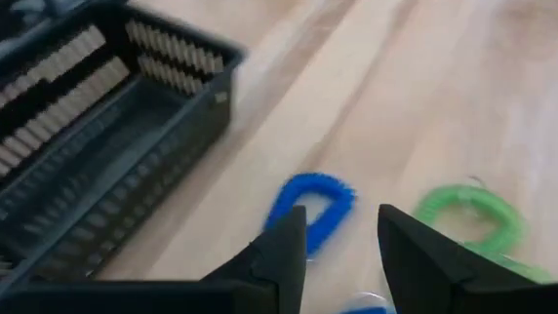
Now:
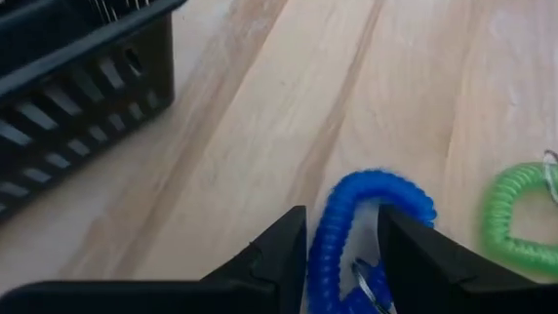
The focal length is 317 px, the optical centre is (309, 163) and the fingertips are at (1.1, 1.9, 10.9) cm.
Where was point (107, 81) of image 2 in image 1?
[186, 133]
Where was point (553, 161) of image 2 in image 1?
[477, 184]
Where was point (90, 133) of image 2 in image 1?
[174, 170]
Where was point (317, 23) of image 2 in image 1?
[326, 81]
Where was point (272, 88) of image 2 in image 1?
[287, 123]
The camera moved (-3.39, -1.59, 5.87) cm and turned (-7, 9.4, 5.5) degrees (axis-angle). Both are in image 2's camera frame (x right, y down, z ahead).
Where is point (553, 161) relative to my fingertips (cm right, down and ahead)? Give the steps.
Same point in image 1: (477, 184)
Lens distortion: small
Corrected for the turn = (477, 184) rotated by (7, -9.4, -5.5) degrees = (415, 132)
Shift in x = 415 - 553 = -138 px
Pixels from centre = 415 - 309 = 106 px
Depth = (focal length * move right - pixels from centre * move ahead) / shift = (317 * (-3.39) - 106 * 5.87) / (-138) = (-1074.63 - 622.22) / (-138) = -1696.85 / (-138) = 12.3 cm
Right of the camera = (x - centre x) * depth / focal length = (553 - 309) * 12.3 / 317 = 9.5 cm
Down from the camera = (y - centre y) * depth / focal length = (161 - 163) * 12.3 / 317 = -0.1 cm
From the fingertips = (right, down, depth) - fingertips = (9.5, -0.1, 12.3) - (1.1, 1.9, 10.9) = (8.4, -2.0, 1.4) cm
Between the fingers? no
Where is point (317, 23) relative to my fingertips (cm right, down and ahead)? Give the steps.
Same point in image 1: (326, 81)
Lens distortion: small
Corrected for the turn = (326, 81) rotated by (7, -9.4, -5.5) degrees = (263, 39)
Shift in x = 263 - 317 = -54 px
Pixels from centre = 263 - 309 = -46 px
Depth = (focal length * move right - pixels from centre * move ahead) / shift = (317 * (-3.39) - (-46) * 5.87) / (-54) = (-1074.63 - (-270.02)) / (-54) = -804.61 / (-54) = 14.9 cm
Right of the camera = (x - centre x) * depth / focal length = (317 - 309) * 14.9 / 317 = 0.4 cm
Down from the camera = (y - centre y) * depth / focal length = (23 - 163) * 14.9 / 317 = -6.6 cm
From the fingertips = (right, down, depth) - fingertips = (0.4, -6.6, 14.9) - (1.1, 1.9, 10.9) = (-0.7, -8.5, 4.0) cm
Between the fingers? no
